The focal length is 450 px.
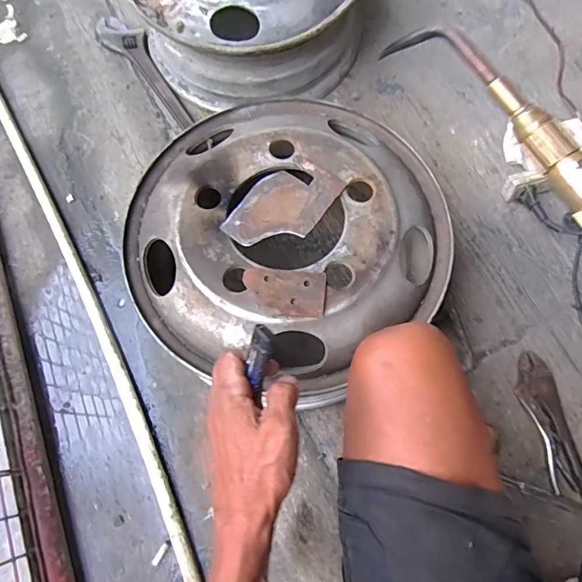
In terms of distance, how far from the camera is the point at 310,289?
526mm

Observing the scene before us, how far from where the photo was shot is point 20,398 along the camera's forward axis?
682 mm

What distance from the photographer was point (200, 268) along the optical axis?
547mm

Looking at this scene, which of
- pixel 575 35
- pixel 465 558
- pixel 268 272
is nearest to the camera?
pixel 465 558

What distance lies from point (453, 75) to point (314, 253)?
47.3cm

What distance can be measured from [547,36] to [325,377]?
898mm

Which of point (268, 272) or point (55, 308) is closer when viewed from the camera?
point (268, 272)

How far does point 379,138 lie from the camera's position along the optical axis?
64.8 centimetres

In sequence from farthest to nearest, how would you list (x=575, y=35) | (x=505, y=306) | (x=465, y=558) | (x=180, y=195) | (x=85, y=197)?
(x=575, y=35) → (x=85, y=197) → (x=505, y=306) → (x=180, y=195) → (x=465, y=558)

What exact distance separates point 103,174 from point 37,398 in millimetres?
417

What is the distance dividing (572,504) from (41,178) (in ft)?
3.41

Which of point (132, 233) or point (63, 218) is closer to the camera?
point (132, 233)

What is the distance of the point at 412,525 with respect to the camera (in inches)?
14.38

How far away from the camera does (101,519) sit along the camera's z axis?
26.04 inches

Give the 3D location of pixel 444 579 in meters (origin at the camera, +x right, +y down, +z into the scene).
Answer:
(0.120, 0.227, 0.351)

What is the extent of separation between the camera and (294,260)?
785mm

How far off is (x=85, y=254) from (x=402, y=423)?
645 mm

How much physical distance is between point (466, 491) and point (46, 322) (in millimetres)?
709

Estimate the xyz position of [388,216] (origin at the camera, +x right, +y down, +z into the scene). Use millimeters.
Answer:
(123, -94, 566)

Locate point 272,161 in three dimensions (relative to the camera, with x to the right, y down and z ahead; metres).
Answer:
(-0.025, -0.173, 0.599)

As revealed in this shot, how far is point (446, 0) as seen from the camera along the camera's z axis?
973mm

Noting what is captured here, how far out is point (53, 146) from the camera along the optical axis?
0.88 metres

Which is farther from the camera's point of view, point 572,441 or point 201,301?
point 572,441
